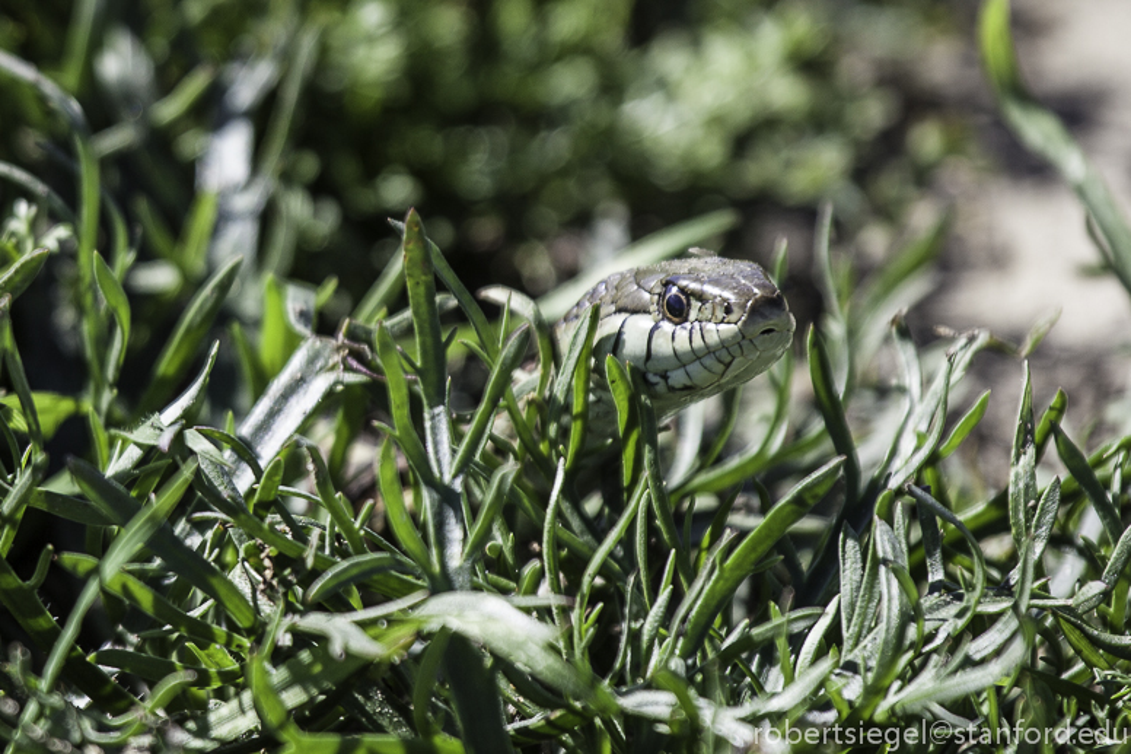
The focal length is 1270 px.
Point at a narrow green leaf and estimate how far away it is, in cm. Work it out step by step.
Location: (658, 482)
Opposite edges: (631, 365), (684, 584)
Span in pixels = √((684 − 631)² + (584 − 365)²) = 225 px
True span ≈ 2.4 cm
Depth = focal length × true span / span in pixels = 1270 × 2.4 / 225 = 13.5 cm
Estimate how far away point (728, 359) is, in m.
0.150
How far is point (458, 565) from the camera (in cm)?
12.7
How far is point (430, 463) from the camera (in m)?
0.133
